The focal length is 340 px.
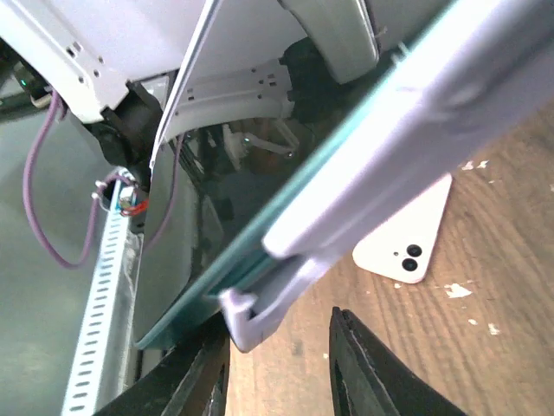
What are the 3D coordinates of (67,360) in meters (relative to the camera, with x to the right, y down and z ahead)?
(-0.242, 0.178, 0.388)

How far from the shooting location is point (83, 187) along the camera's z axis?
0.56 metres

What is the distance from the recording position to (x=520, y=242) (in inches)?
13.62

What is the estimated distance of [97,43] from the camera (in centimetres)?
65.0

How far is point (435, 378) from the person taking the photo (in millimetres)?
297

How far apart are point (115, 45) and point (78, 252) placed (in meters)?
0.42

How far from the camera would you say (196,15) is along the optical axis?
2.051 feet

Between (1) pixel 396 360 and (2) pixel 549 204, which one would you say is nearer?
(1) pixel 396 360

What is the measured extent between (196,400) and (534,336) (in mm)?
349

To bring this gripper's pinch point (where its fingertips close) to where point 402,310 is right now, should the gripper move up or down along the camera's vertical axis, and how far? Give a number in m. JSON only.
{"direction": "down", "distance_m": 0.068}

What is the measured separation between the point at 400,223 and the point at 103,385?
369 millimetres

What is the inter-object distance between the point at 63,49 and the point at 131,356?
0.33m

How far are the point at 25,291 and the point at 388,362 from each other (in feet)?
1.80

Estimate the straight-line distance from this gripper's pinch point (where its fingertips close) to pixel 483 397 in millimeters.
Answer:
284

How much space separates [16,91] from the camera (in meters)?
0.83

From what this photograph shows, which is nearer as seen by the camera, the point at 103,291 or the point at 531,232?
the point at 531,232

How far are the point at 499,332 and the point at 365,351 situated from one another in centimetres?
31.5

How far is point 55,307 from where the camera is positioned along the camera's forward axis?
1.427 ft

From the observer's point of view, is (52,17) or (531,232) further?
(531,232)

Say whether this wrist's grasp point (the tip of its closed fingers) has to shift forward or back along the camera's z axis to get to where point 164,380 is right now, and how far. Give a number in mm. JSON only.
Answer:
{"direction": "back", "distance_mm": 39}

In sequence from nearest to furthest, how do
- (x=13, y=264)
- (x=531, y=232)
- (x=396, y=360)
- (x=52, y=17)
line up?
1. (x=396, y=360)
2. (x=52, y=17)
3. (x=531, y=232)
4. (x=13, y=264)

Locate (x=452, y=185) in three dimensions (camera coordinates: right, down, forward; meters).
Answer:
(0.212, -0.026, 0.402)

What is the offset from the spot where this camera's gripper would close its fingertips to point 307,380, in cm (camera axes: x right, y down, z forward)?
(2.9, 12.9, 22.5)

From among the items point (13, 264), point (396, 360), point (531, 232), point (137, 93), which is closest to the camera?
point (396, 360)

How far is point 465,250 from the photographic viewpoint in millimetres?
355

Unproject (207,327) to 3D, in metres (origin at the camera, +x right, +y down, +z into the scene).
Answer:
(-0.016, 0.027, 0.078)

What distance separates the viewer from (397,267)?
1.141 ft
